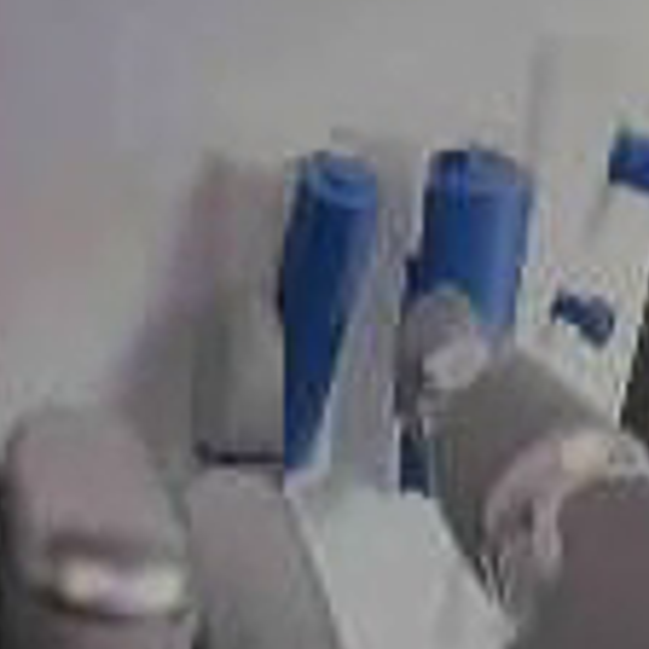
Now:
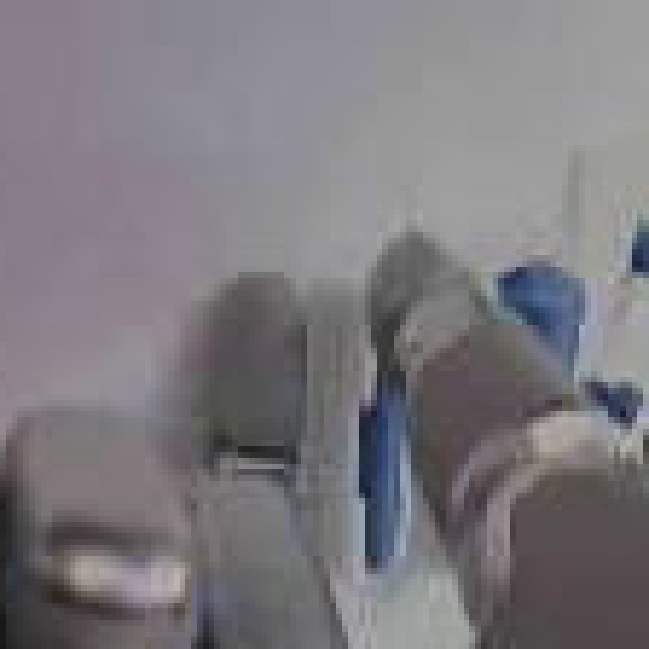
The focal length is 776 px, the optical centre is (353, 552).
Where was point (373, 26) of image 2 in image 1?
out of view
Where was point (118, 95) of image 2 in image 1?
out of view
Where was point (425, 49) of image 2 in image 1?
out of view
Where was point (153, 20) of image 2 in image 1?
out of view
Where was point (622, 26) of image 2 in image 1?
out of view
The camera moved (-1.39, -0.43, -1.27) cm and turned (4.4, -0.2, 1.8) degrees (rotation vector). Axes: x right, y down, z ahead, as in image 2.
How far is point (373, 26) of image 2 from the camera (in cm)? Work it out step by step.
Match in image 1: out of view, so can't triangulate
Estimated depth ≈ 13.6 cm
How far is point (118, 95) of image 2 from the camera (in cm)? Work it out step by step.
Match in image 1: out of view, so can't triangulate
Estimated depth ≈ 10.0 cm
